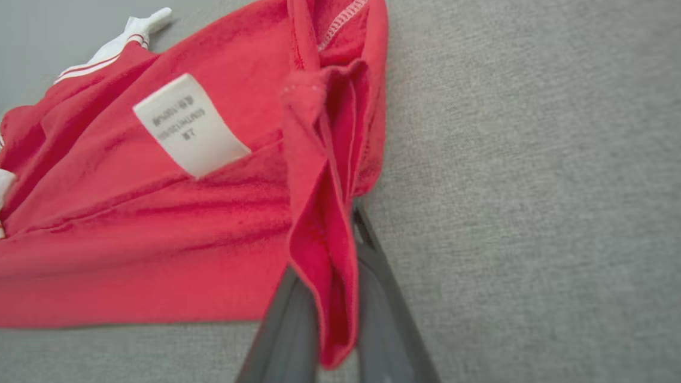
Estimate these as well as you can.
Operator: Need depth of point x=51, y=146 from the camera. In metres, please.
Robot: 0.191 metres
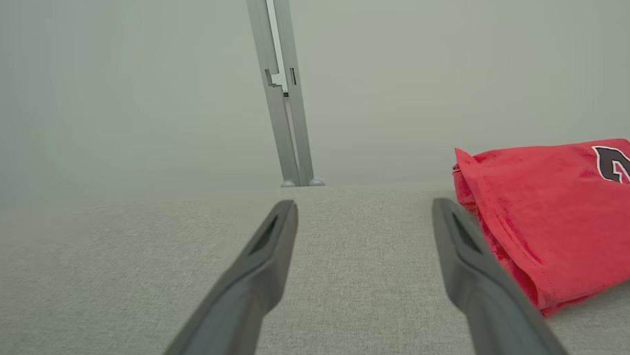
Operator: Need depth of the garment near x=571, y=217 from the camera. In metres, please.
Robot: 0.256 metres
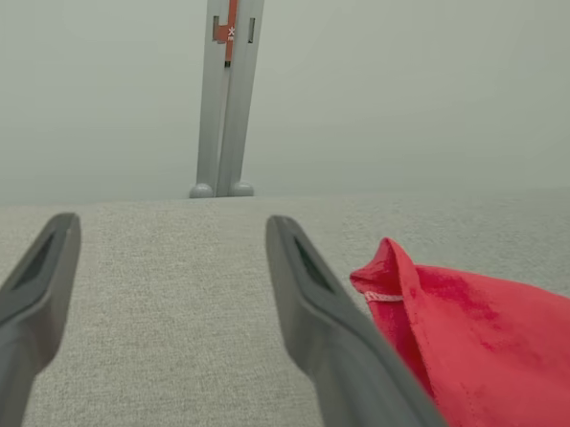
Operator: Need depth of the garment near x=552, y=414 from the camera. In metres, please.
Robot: 0.216 metres
